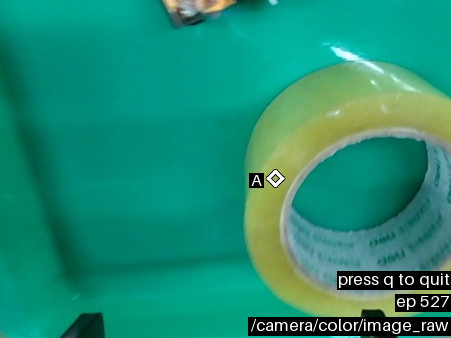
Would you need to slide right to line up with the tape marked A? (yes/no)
Yes.

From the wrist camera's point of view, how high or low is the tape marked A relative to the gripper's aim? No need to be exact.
Up: 5 cm.

